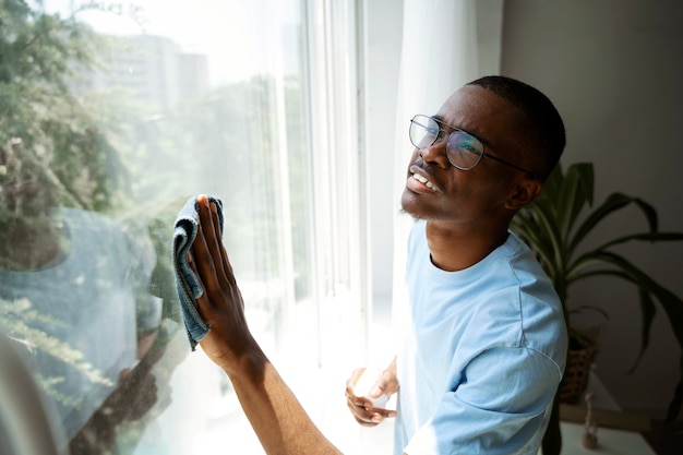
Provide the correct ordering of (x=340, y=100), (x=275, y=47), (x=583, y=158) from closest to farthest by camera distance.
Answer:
1. (x=275, y=47)
2. (x=340, y=100)
3. (x=583, y=158)

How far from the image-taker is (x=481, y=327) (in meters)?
0.82

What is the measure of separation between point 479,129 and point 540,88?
1.34m

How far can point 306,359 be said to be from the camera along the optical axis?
58.1 inches

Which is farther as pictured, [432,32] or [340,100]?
[340,100]

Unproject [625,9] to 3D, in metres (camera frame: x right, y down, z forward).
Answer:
(1.08, -0.83, 1.97)

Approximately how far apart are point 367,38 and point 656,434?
209 centimetres

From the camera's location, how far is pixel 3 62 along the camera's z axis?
0.39 metres

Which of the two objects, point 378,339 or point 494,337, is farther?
point 378,339

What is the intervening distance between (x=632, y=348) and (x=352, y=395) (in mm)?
1756

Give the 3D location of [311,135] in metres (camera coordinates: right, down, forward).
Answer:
(-0.08, -0.26, 1.45)

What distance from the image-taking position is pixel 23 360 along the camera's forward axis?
391 millimetres

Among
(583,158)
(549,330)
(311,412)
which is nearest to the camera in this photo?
(549,330)

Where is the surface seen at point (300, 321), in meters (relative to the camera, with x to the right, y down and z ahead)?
(-0.11, 0.26, 1.46)

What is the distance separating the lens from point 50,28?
0.43 metres

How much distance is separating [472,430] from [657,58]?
191cm

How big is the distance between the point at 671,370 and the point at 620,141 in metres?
1.10

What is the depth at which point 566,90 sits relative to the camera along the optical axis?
2.06m

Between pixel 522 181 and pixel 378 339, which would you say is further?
pixel 378 339

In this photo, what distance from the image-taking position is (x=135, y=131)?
1.94 ft

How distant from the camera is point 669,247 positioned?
2219mm

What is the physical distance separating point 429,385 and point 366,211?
76 cm

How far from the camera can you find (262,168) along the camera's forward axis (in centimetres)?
110
